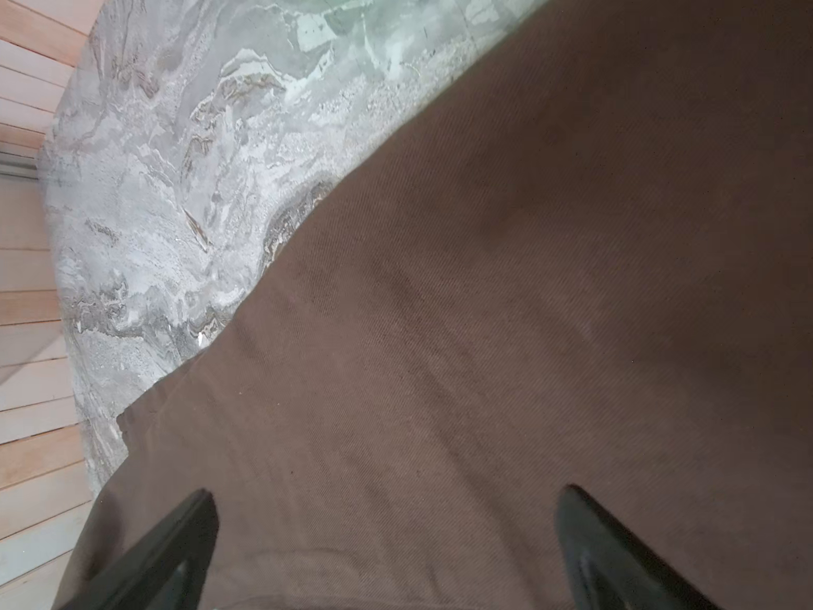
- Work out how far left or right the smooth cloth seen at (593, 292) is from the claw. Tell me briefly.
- 8.4 cm right to line up with the smooth cloth.
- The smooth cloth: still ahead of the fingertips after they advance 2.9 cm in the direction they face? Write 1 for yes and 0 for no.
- 1
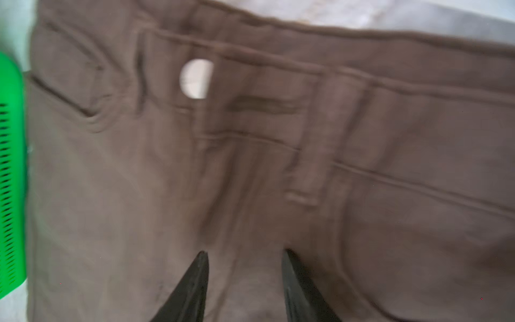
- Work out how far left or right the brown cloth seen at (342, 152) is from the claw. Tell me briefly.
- 4.5 cm right to line up with the brown cloth.
